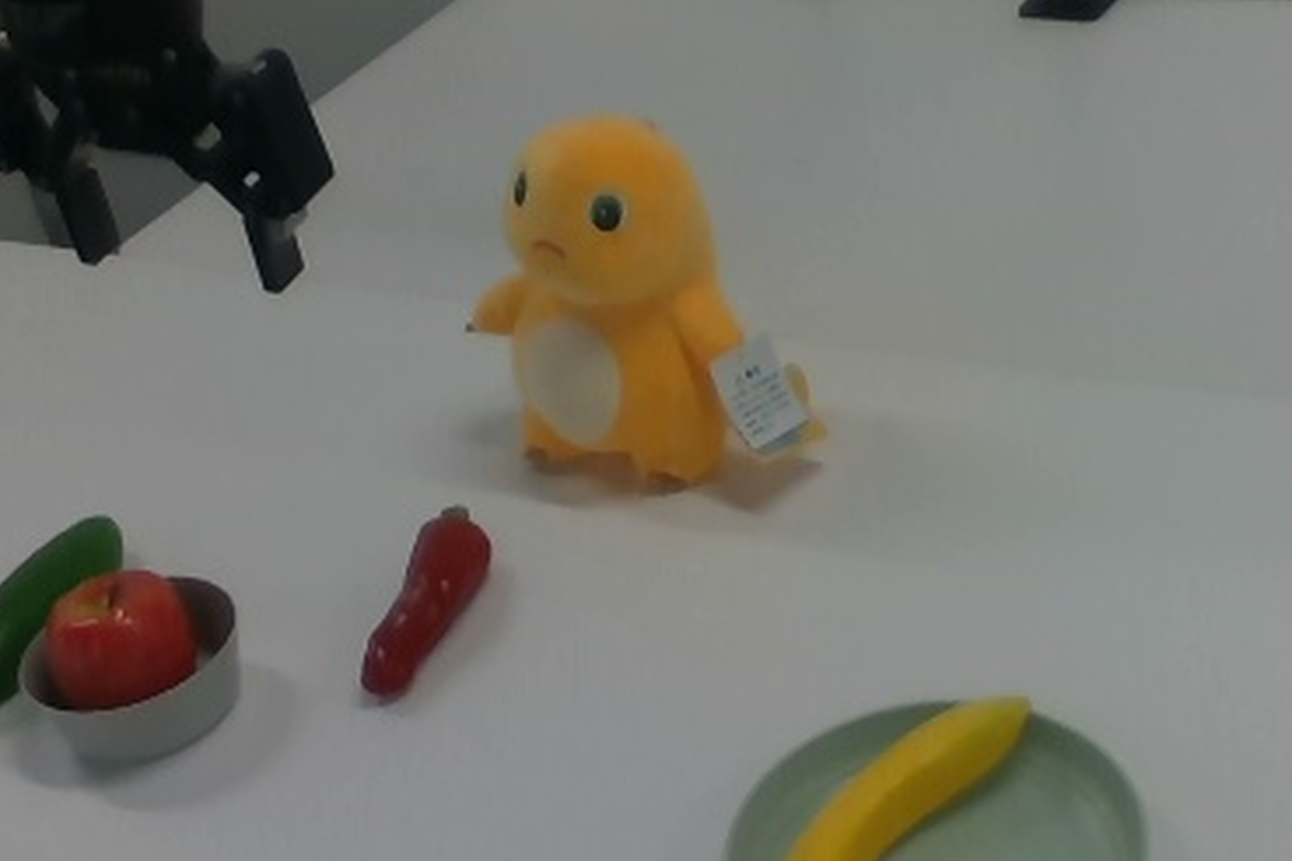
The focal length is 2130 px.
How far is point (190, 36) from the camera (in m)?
0.824
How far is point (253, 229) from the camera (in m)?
0.864
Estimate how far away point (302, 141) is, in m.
0.849
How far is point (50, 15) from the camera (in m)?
0.793
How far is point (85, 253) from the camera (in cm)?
91.2
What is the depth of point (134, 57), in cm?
80.9
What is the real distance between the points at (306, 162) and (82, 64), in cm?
9.5
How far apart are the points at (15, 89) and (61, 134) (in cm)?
2.9
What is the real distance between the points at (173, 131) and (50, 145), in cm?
6.5
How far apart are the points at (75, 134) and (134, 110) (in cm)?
4.0
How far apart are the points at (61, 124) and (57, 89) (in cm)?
1.4
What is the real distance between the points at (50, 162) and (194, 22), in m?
0.104
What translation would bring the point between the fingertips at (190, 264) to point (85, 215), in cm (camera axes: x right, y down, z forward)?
-4.4, -2.1, -0.3
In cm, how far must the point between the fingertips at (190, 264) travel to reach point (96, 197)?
5.0
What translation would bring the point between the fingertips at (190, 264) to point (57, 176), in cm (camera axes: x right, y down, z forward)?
-4.9, -3.4, -2.3
